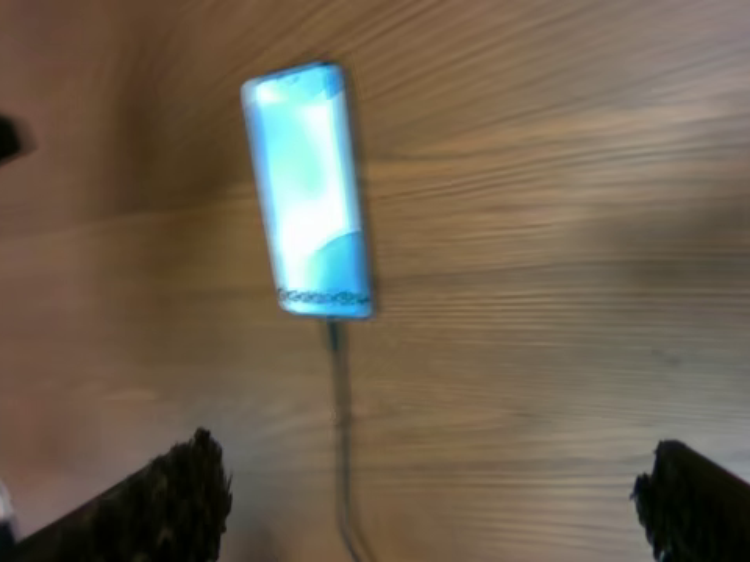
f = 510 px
From this vantage point, how far off is the phone? A rough figure will do.
The phone sits about 32 centimeters away.
How big is the phone along its longest side? A rough figure will do.
Around 16 centimeters, longest side.
